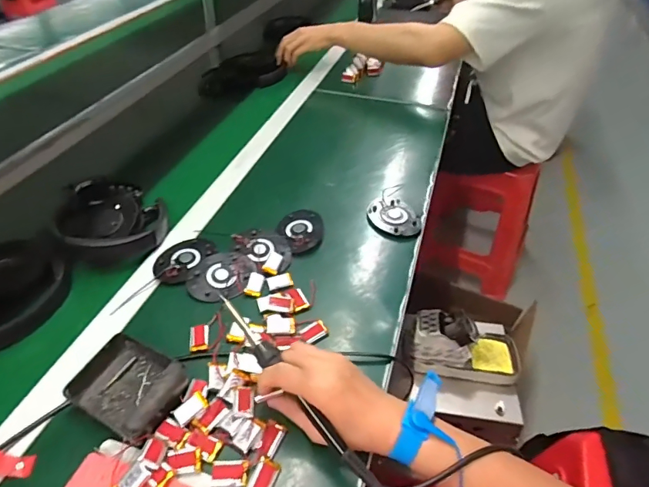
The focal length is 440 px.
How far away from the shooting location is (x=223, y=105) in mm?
1405

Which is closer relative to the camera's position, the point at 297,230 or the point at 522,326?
the point at 297,230

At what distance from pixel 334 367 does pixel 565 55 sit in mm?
908

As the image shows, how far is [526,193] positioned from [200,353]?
121.0 cm

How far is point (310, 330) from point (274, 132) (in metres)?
0.462

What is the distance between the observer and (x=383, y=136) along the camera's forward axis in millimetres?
842

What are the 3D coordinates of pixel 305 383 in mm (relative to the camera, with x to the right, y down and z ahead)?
(-17, 120, 381)

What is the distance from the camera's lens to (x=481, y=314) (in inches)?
45.64

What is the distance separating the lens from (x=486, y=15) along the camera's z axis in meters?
1.060

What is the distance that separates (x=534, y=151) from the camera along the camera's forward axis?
1.218m

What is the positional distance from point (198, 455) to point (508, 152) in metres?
1.125

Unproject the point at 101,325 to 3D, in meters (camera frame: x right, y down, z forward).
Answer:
(-0.259, 0.095, 0.501)

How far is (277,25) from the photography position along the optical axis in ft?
4.248

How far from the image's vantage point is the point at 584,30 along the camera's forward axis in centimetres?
91.4

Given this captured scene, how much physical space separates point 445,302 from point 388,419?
826 millimetres

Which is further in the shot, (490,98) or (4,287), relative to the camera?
(490,98)

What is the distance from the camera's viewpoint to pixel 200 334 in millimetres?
484

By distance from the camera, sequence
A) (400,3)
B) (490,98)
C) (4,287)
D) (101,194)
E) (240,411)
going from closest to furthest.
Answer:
(240,411), (4,287), (101,194), (490,98), (400,3)

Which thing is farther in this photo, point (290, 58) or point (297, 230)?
point (290, 58)

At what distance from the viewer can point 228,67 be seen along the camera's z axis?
3.472 feet

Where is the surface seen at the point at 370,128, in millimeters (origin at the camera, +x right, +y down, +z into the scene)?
(91, -230, 875)

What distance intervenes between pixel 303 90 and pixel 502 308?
736 millimetres

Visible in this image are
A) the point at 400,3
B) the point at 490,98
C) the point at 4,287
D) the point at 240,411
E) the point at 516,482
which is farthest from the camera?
the point at 400,3
